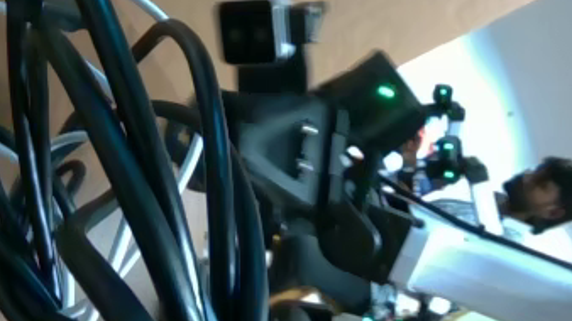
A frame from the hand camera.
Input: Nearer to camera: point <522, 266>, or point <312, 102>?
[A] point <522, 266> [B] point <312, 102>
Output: [B] point <312, 102>
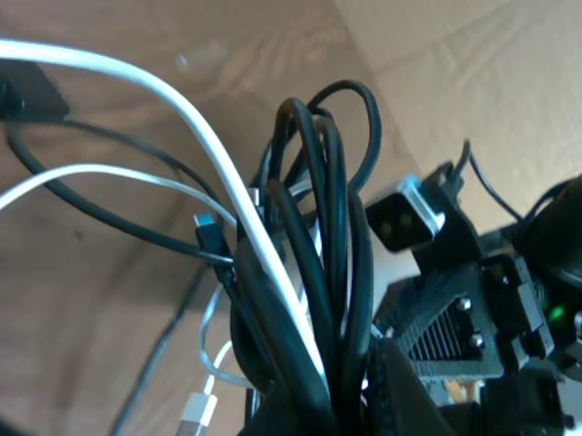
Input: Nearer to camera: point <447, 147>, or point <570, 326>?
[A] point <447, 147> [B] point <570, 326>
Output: [B] point <570, 326>
